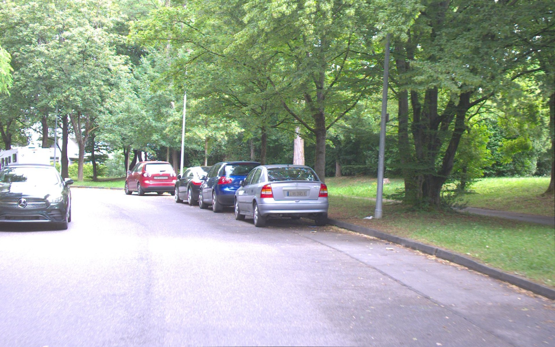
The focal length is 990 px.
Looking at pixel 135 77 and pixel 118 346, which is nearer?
pixel 118 346

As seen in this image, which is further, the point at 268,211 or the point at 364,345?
the point at 268,211

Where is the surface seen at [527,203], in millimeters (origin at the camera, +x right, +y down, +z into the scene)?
(8282, 1093, 32622)

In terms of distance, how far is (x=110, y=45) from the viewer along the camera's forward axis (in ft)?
216

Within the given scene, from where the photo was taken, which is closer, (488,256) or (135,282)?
(135,282)

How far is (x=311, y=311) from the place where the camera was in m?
10.1

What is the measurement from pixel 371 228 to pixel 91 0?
52.9m

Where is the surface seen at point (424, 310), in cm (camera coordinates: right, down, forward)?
(154, 144, 1026)

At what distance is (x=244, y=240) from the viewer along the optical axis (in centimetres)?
1881

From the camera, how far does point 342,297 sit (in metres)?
11.1

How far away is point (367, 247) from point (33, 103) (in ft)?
184

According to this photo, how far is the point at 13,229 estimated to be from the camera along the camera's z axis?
2159 centimetres

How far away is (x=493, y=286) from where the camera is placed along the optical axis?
12.1 meters

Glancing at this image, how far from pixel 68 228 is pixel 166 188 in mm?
22022

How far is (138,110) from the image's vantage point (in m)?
56.6

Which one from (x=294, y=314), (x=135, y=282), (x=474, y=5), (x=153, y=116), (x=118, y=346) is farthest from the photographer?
(x=153, y=116)

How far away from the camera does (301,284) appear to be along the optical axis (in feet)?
39.7

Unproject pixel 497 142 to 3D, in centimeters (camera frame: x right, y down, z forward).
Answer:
(872, -107, 3899)

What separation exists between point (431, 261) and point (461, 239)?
5.17 feet

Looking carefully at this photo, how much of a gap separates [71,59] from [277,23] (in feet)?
164

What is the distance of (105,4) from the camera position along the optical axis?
72.4 metres

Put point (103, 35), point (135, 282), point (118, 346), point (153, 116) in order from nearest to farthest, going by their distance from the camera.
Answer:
point (118, 346) < point (135, 282) < point (153, 116) < point (103, 35)

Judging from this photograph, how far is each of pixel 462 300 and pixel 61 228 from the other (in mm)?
12906
